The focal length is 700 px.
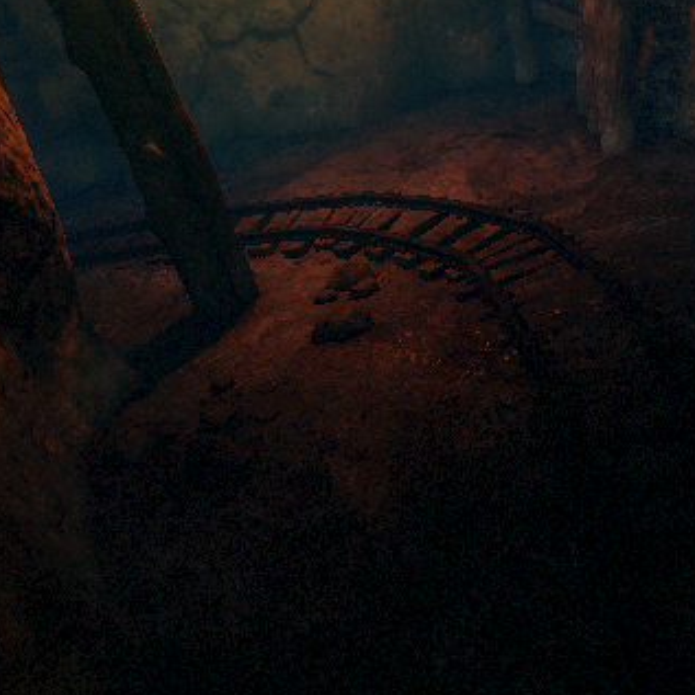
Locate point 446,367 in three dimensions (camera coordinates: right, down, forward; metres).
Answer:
(0.68, 0.14, 4.63)

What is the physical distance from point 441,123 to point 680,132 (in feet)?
10.3

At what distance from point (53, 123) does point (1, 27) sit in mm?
1169

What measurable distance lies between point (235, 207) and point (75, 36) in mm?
3071

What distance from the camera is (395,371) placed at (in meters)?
4.68

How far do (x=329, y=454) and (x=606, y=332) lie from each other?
6.21 ft

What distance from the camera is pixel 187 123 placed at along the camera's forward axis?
18.1 ft

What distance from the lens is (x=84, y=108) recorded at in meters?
9.50

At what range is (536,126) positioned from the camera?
801cm

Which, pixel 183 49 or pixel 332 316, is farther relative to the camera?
pixel 183 49

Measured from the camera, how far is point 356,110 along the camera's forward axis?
989 centimetres

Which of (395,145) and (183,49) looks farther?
(183,49)

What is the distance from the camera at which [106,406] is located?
542 cm

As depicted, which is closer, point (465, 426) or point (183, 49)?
point (465, 426)

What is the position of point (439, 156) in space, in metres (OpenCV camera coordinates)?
(1.06, -2.09, 7.83)

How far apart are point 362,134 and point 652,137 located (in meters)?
3.81

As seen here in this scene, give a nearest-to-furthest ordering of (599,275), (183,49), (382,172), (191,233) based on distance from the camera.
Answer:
(599,275) → (191,233) → (382,172) → (183,49)

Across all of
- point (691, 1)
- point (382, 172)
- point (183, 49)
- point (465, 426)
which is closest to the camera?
point (465, 426)

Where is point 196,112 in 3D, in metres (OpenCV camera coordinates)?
(-2.05, -3.31, 10.63)

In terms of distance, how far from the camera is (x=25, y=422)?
4105 mm

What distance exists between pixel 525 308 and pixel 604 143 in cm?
306

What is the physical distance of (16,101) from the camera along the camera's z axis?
9875 millimetres

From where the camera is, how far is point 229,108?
415 inches
